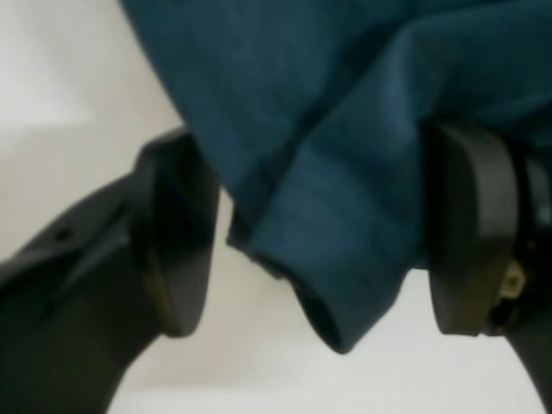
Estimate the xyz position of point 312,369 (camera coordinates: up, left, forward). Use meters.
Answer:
(-0.048, -0.011, 0.147)

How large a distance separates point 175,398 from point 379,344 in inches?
2.81

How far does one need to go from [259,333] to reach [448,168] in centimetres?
8.6

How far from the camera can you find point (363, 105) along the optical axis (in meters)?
0.089

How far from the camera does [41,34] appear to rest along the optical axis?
0.131 meters

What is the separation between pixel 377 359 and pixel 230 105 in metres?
0.084

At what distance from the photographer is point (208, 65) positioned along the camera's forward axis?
9.7 centimetres

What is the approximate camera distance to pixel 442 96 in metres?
0.091

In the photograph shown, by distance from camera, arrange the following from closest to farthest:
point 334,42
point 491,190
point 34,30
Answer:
point 491,190 < point 334,42 < point 34,30

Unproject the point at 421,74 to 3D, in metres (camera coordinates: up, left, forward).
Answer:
(0.025, -0.027, 0.088)

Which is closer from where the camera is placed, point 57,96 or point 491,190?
point 491,190

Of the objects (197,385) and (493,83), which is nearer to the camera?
(493,83)

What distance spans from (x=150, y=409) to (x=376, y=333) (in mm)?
84

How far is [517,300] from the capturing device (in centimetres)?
8.0

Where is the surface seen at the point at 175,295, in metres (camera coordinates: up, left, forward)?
(-0.016, 0.017, 0.091)

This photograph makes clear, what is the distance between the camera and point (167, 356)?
161 millimetres

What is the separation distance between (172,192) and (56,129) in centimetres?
6.8

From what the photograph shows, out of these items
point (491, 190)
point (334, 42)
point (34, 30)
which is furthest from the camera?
point (34, 30)

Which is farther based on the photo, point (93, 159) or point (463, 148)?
point (93, 159)

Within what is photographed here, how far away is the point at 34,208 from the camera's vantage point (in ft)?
0.502

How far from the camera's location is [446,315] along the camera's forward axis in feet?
0.277

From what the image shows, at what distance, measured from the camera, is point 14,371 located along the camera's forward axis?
0.070m
